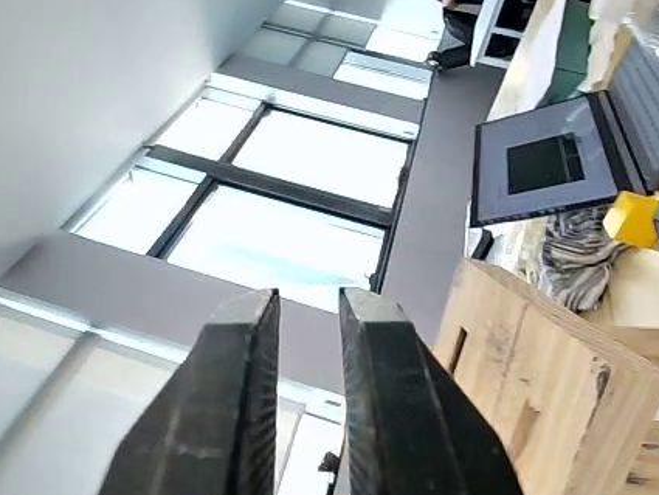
(1) Quick one: point (580, 297) nearer the lens than point (365, 334)? Yes or no?
Solution: no
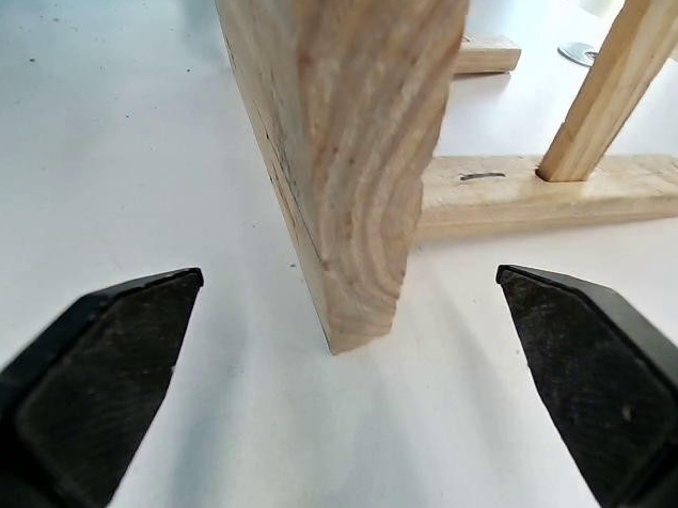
(2) Quick one: point (219, 460) nearer the lens than point (647, 37)? Yes or no?
Solution: yes
